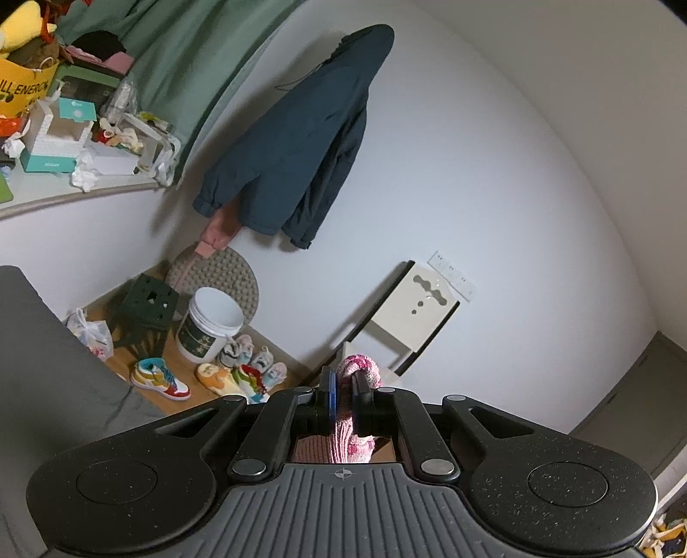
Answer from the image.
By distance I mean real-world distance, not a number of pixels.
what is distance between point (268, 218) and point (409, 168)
0.68 metres
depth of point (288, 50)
0.96 metres
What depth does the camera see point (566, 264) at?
1.44 metres
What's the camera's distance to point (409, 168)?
1.33 metres
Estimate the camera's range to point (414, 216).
1.41 metres
